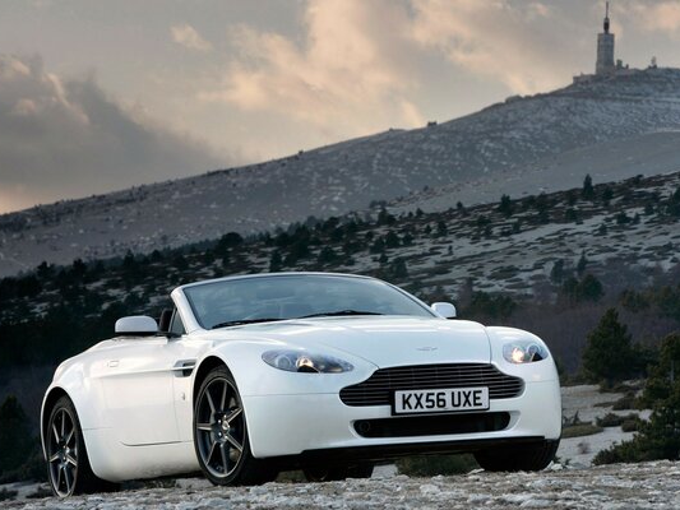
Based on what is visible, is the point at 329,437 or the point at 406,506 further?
the point at 329,437

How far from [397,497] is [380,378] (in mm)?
1390

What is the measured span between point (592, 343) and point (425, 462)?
70.6ft

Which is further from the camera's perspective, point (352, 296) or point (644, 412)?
point (644, 412)

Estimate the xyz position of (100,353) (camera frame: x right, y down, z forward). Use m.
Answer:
(-1.67, 0.69, 11.09)

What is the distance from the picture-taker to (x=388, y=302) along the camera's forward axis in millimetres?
11077

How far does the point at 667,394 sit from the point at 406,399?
35340 millimetres

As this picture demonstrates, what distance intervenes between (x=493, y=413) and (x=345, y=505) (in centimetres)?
212

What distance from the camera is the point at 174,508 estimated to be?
7.89 m

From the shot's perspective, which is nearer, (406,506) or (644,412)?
(406,506)

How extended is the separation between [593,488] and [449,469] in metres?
32.5

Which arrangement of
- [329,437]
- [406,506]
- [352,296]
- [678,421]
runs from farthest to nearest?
[678,421], [352,296], [329,437], [406,506]

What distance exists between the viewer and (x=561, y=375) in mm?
65294

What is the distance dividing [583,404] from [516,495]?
52496 mm

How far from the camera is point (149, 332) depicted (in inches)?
410

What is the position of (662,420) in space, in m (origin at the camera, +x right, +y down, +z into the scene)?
(8.35, 4.28, 41.26)

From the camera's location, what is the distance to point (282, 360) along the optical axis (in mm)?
9212

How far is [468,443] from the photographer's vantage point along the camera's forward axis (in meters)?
9.44

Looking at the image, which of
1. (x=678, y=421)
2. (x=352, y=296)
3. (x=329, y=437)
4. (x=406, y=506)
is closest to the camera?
(x=406, y=506)

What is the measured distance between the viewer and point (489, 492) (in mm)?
8022

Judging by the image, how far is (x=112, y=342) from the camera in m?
11.3

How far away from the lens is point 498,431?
9584 mm

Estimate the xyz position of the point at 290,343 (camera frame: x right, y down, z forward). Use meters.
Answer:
(-0.29, 0.52, 9.36)
